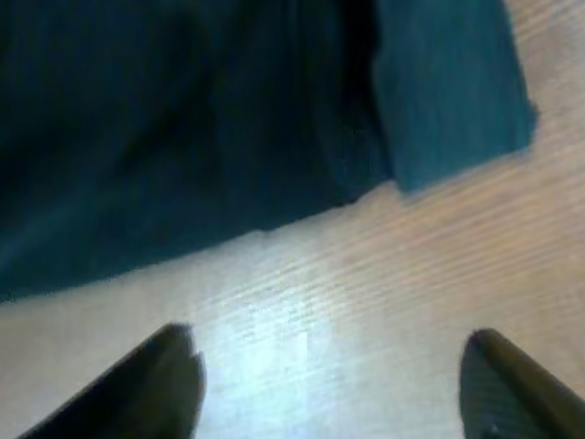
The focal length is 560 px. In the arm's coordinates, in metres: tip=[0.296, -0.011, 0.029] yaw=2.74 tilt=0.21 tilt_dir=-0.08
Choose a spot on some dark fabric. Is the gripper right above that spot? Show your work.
Dark fabric: pixel (140, 40)
Going straight down, the gripper lands at: (365, 219)
Error right in the image: about -0.050 m
Error up in the image: about 0.039 m
Image right, in the arm's axes = (cos(yaw), sin(yaw)) = (cos(2.74), sin(2.74)) = (-0.920, 0.391)
Image up, in the arm's axes = (-sin(yaw), cos(yaw)) = (-0.391, -0.920)
Move = error right * image right + error up * image up = -0.050 * (-0.920, 0.391) + 0.039 * (-0.391, -0.920) = (0.031, -0.055) m
Target = tip + move = (0.296, -0.011) + (0.031, -0.055) = (0.327, -0.066) m
Length of the move = sqrt(0.031^2 + (-0.055)^2) = 0.063 m
Lined up (within 0.02 m)? 0.063 >= 0.02, so no
